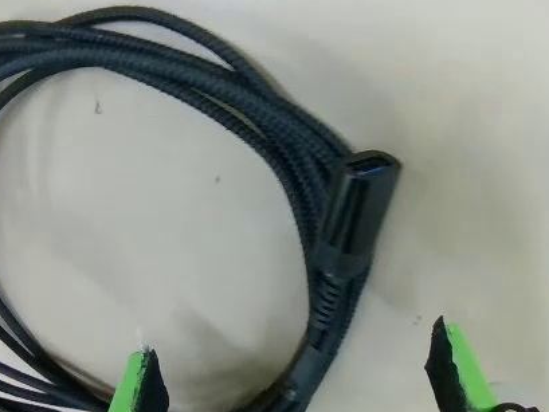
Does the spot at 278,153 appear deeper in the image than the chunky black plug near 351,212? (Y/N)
Y

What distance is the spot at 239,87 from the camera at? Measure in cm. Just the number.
12.2

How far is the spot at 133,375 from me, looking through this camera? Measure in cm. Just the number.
11.9

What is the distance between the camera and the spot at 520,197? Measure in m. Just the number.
0.140

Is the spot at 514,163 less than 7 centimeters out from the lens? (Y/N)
N

